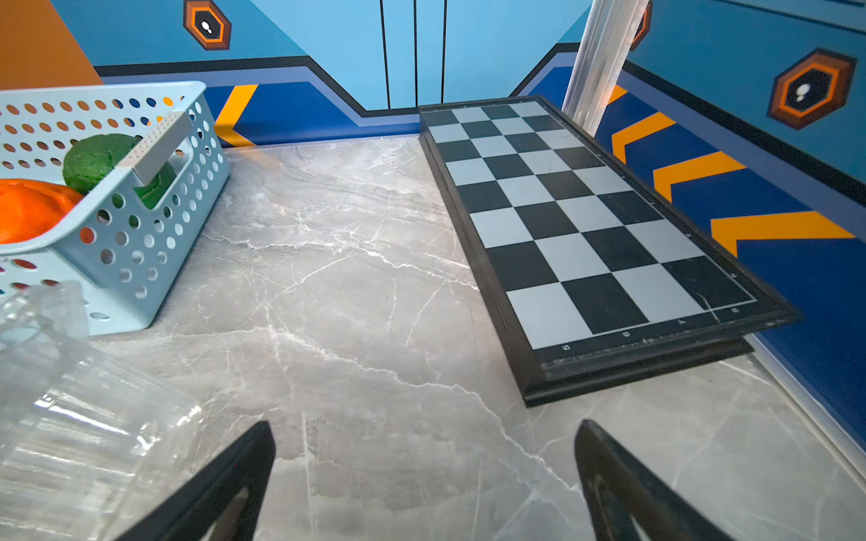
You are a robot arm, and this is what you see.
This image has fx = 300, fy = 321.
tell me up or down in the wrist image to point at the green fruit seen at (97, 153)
up
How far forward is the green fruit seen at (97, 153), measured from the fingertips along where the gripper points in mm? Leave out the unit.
184
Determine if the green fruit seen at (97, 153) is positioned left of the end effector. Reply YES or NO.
YES
